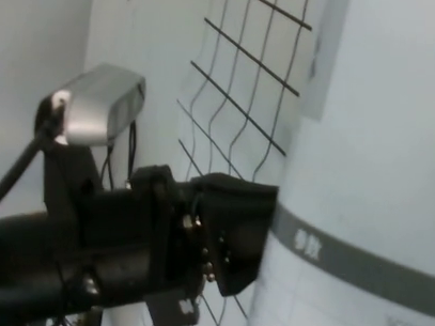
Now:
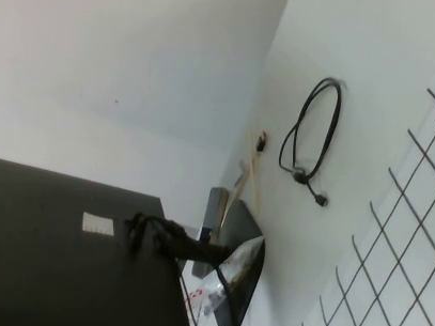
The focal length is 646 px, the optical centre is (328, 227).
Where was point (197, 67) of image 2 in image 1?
[24, 118]
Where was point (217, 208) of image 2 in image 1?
hidden
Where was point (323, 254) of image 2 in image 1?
hidden
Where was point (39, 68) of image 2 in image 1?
out of view
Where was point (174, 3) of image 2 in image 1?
out of view
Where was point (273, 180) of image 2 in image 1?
hidden
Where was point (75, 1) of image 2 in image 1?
out of view
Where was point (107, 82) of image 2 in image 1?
out of view
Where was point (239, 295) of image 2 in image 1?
out of view
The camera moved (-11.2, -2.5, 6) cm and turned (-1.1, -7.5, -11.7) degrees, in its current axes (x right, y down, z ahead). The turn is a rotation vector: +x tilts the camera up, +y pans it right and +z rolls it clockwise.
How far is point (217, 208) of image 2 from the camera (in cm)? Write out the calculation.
In image 1: hidden, so can't triangulate
Depth by eye ≈ 107.3 cm
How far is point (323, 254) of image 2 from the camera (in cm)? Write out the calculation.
In image 1: hidden, so can't triangulate
Depth by eye ≈ 68.2 cm
